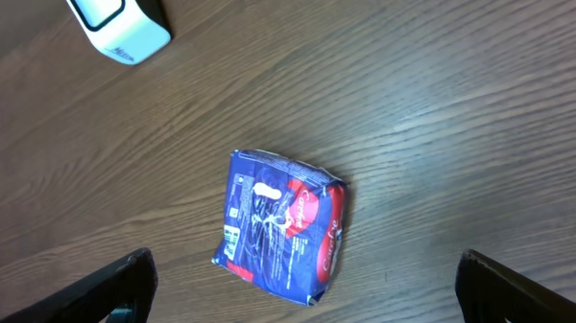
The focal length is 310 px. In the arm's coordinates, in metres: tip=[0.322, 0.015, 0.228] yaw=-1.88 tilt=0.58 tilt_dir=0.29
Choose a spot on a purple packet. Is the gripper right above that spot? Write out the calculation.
Purple packet: at (278, 248)
Going straight down, the gripper lands at: (386, 195)
Gap right in the picture ≈ -0.091 m
Gap up in the picture ≈ -0.048 m
Picture right, in the arm's axes = (cos(yaw), sin(yaw)) = (cos(-1.88), sin(-1.88)) = (-0.304, -0.953)
Picture up, in the arm's axes = (-sin(yaw), cos(yaw)) = (0.953, -0.304)
Move = gap right · picture right + gap up · picture up = -0.091 · (-0.304, -0.953) + (-0.048) · (0.953, -0.304) = (-0.018, 0.101) m
New position = tip + move = (0.322, 0.015) + (-0.018, 0.101) = (0.304, 0.116) m
Length of the move = √((-0.018)² + 0.101²) = 0.103 m
Lined up (within 0.02 m)? 0.103 ≥ 0.02, so no
